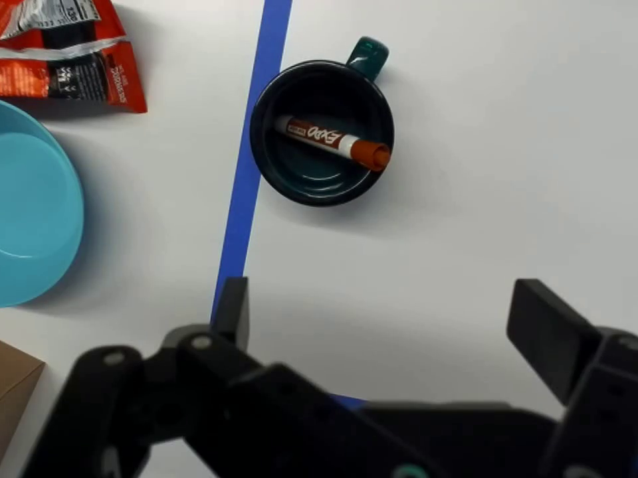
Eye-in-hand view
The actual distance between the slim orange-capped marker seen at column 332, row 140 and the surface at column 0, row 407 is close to 36.6 centimetres.
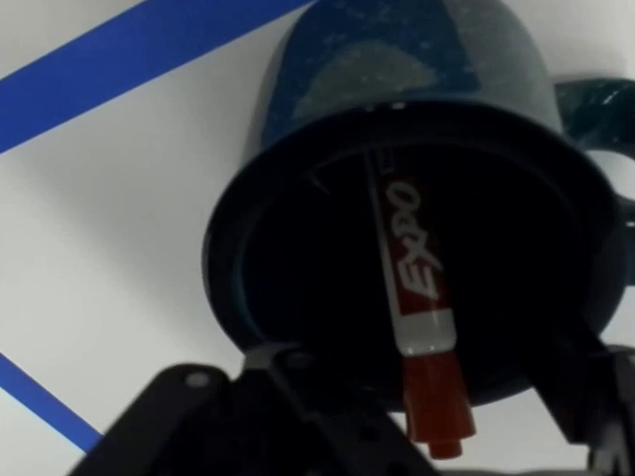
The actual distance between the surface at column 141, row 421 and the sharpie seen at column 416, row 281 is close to 8.8 centimetres.
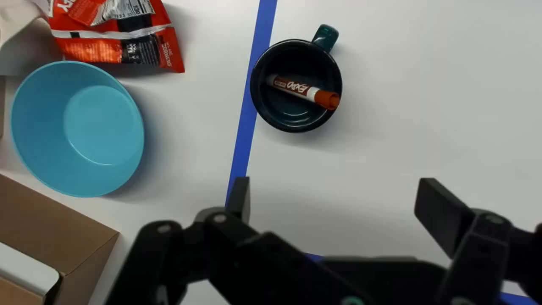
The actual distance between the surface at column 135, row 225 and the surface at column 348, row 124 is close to 36.2 centimetres.
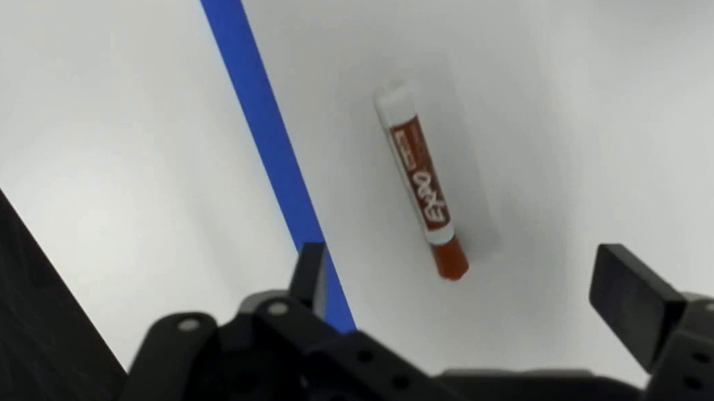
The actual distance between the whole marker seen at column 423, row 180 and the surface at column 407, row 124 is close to 3.3 centimetres.
